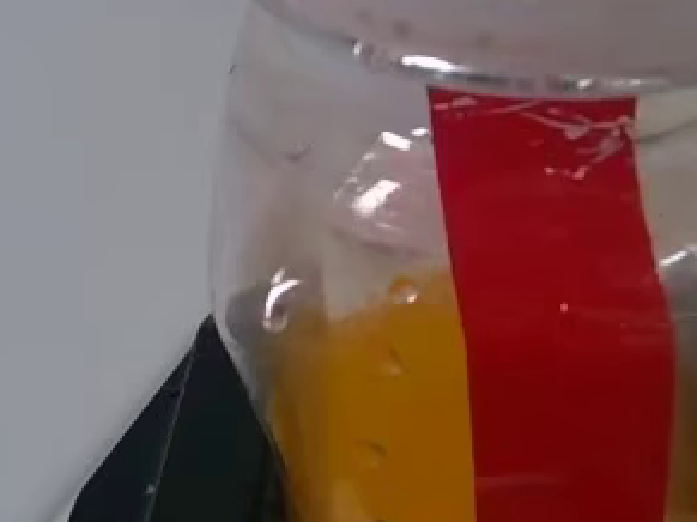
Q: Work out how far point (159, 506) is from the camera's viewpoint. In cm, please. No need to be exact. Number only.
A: 6
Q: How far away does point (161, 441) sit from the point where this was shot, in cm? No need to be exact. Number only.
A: 7
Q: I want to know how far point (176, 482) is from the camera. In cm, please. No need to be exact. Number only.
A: 7
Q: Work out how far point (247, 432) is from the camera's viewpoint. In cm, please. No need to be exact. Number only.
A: 7
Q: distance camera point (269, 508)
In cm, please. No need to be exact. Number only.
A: 6
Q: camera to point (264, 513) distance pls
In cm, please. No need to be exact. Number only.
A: 6
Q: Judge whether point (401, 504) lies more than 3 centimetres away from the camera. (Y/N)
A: Y
